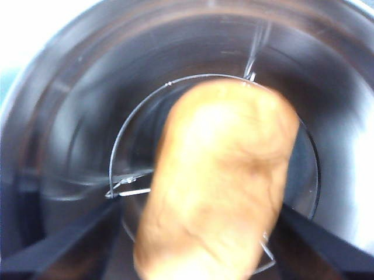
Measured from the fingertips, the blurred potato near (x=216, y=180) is 1.4 in away.
